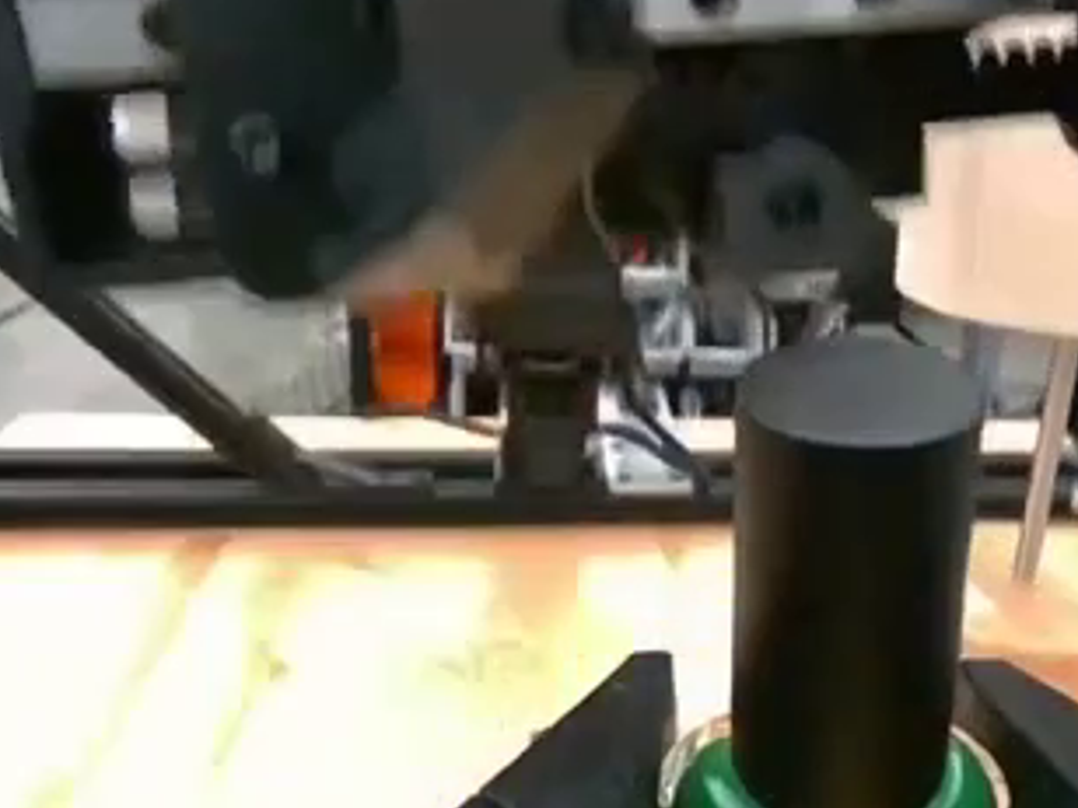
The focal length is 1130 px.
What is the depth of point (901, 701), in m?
0.08
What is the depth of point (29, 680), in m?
0.47
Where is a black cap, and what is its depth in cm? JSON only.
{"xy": [855, 407], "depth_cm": 7.6}
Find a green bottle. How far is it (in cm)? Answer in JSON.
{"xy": [834, 799], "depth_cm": 8.2}
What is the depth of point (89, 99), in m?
0.13
